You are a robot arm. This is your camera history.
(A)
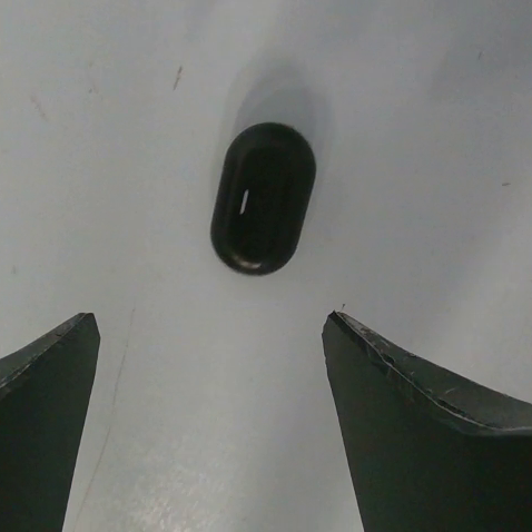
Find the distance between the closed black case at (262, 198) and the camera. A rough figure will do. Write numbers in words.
twenty centimetres
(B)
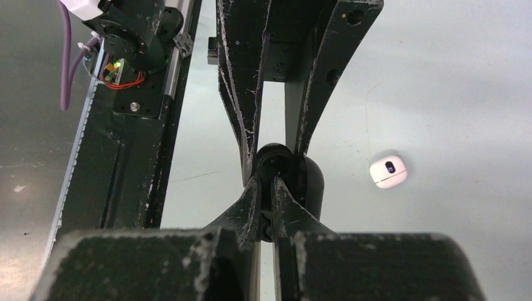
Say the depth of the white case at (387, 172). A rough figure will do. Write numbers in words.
forty-one centimetres
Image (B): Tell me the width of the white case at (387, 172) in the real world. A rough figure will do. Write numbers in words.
five centimetres
